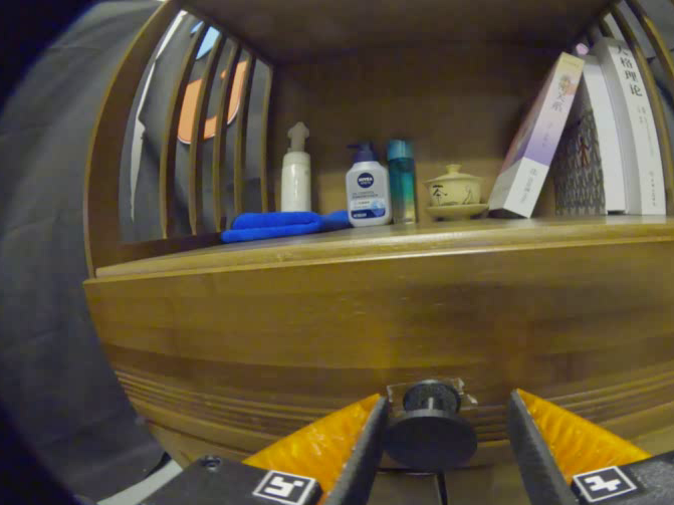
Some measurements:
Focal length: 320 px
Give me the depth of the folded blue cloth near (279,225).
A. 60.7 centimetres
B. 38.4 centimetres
B
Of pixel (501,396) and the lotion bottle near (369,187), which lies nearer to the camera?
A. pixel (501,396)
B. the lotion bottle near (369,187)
A
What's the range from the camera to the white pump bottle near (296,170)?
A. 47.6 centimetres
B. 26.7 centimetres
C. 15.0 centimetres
A
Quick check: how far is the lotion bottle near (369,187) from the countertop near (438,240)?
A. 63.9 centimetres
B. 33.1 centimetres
B
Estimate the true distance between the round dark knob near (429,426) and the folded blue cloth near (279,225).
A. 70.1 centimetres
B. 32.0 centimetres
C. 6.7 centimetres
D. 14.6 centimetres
B
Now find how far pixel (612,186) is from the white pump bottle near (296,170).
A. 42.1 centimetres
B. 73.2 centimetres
A
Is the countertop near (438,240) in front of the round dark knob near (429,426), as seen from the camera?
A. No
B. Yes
A
